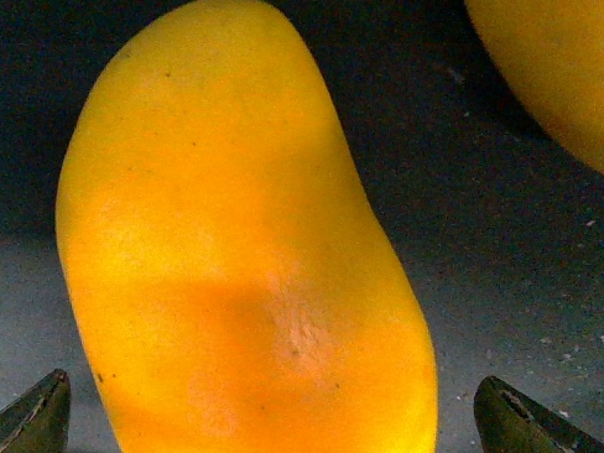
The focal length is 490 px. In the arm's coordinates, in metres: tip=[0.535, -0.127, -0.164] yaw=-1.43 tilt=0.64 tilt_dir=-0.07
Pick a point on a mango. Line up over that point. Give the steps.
Mango: at (243, 287)
Spot straight below the gripper: (270, 391)
Error right in the picture ≈ -0.010 m
Error up in the picture ≈ 0.019 m
Picture right, in the arm's axes = (cos(yaw), sin(yaw)) = (cos(-1.43), sin(-1.43)) = (0.140, -0.990)
Picture up, in the arm's axes = (-sin(yaw), cos(yaw)) = (0.990, 0.140)
Move = error right * picture right + error up * picture up = -0.010 * (0.140, -0.990) + 0.019 * (0.990, 0.140) = (0.017, 0.013) m
New position = tip + move = (0.535, -0.127) + (0.017, 0.013) = (0.552, -0.114) m
Length of the move = sqrt(0.017^2 + 0.013^2) = 0.021 m
Already lined up (within 0.02 m)? 0.021 >= 0.02, so no
